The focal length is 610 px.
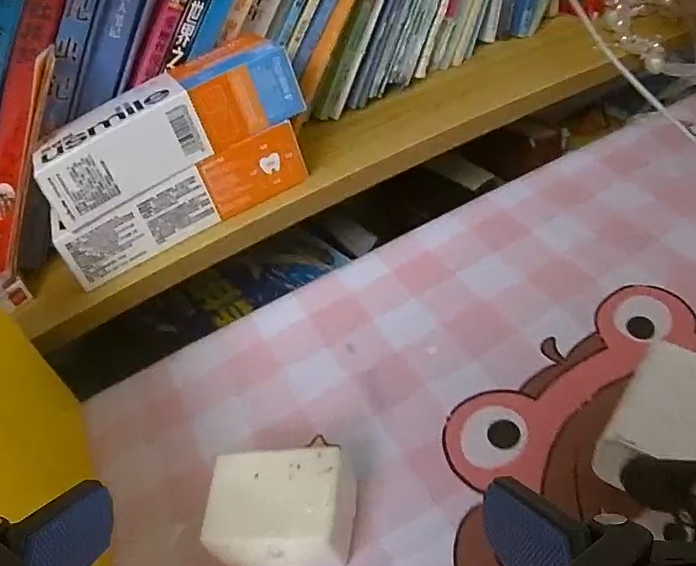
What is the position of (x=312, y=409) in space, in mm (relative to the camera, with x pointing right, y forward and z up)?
(-16, 275, -58)

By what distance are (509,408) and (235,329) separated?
156mm

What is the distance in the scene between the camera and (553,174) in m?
0.36

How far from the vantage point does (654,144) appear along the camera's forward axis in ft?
1.18

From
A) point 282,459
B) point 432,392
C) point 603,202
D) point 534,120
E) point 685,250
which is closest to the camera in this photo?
point 282,459

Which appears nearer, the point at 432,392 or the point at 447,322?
the point at 432,392

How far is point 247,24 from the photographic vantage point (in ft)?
1.10

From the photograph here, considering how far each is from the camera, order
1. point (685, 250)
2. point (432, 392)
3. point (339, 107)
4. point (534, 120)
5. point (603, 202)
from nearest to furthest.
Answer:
point (432, 392)
point (685, 250)
point (603, 202)
point (339, 107)
point (534, 120)

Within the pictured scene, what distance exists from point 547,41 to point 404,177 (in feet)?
0.57

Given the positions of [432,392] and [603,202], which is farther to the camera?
[603,202]

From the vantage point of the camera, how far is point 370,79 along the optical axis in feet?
1.26

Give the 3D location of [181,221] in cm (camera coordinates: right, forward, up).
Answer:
(-9.1, 32.5, 3.5)

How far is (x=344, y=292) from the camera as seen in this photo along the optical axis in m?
0.33

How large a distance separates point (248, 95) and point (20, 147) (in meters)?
0.14

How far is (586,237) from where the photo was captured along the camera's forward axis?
0.31 m

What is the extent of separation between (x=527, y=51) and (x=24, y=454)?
1.329 ft

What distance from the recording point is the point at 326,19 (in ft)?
1.15

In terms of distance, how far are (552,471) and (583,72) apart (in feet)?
0.91

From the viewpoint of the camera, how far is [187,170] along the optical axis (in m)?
0.31

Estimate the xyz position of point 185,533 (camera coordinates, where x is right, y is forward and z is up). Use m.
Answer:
(-0.069, 0.239, -0.108)

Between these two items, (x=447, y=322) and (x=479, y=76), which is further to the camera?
(x=479, y=76)

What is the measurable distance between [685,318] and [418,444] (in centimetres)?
14.1

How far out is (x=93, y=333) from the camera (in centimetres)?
39.3
